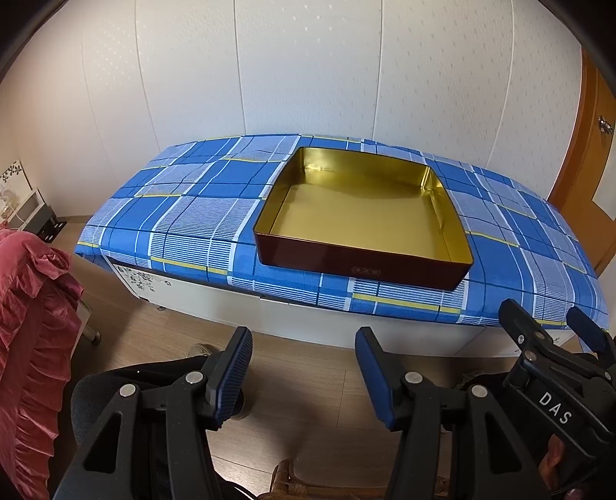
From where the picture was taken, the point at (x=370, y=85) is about 466 millimetres away.
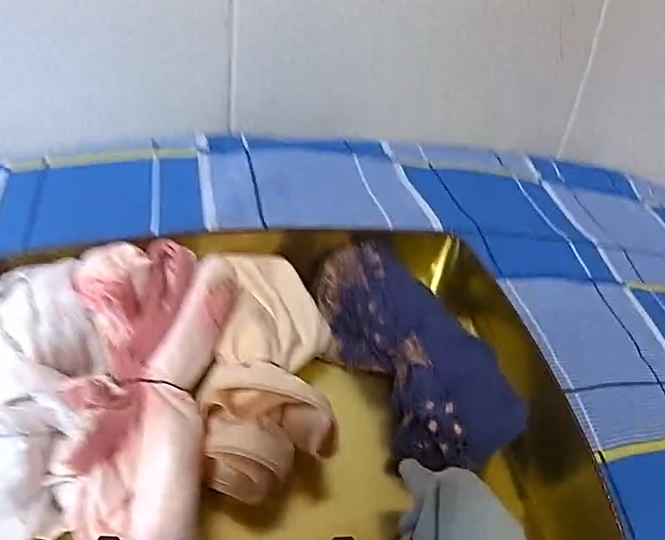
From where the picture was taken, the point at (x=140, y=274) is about 232 millimetres away.
